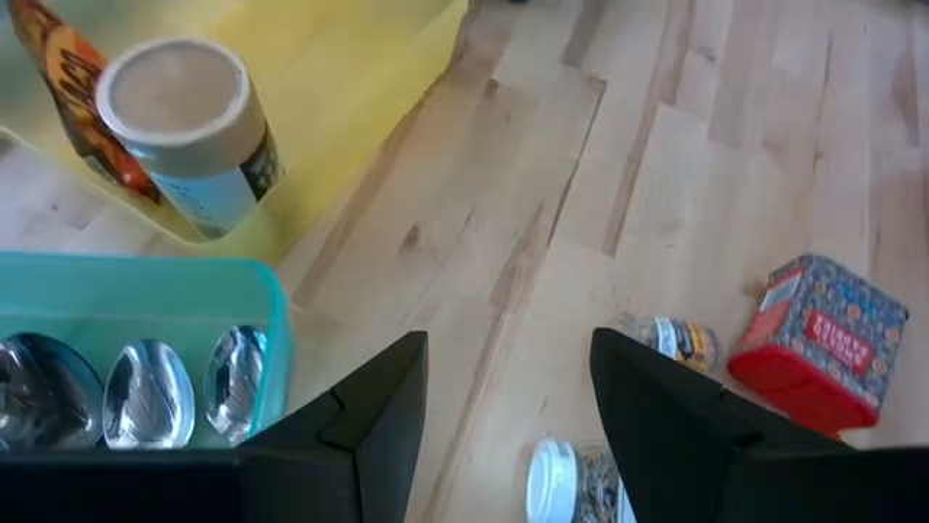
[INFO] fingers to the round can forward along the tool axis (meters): 0.10
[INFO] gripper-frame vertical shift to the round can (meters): up 0.04
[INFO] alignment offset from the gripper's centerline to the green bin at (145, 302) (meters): left 0.18, then down 0.05
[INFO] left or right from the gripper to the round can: left
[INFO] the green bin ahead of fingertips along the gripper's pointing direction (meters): 0.13
